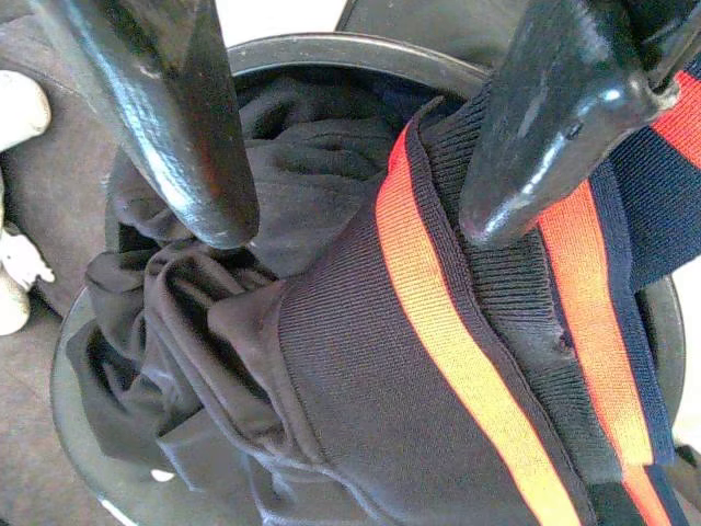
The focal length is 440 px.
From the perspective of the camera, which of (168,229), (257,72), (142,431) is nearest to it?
(257,72)

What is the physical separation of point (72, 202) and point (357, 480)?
655mm

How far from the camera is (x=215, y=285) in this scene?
190mm

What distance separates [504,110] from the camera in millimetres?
73

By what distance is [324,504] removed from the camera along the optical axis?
177 mm

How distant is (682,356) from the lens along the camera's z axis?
0.161m

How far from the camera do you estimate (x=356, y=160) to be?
164 millimetres

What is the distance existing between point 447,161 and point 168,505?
334 millimetres

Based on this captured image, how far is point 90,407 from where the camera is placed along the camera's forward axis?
0.312 metres

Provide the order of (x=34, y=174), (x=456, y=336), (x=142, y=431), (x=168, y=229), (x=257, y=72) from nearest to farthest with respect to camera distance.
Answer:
1. (x=456, y=336)
2. (x=257, y=72)
3. (x=168, y=229)
4. (x=142, y=431)
5. (x=34, y=174)

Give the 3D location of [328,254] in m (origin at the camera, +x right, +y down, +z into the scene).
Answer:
(-0.007, -0.004, 0.137)

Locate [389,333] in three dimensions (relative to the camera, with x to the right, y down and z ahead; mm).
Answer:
(11, 19, 125)

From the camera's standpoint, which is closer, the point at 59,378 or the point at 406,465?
the point at 406,465

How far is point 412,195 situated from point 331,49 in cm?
6.9

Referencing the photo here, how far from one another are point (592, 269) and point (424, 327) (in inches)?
1.77

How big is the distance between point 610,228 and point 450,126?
4.6cm

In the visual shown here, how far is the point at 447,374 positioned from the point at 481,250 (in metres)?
0.038

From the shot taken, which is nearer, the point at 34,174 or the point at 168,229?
the point at 168,229

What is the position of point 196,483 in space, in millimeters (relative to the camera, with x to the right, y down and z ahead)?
(-94, 132, 264)

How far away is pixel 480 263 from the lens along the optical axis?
0.358ft

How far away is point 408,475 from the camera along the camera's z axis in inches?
5.61

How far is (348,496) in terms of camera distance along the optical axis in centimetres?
17.2
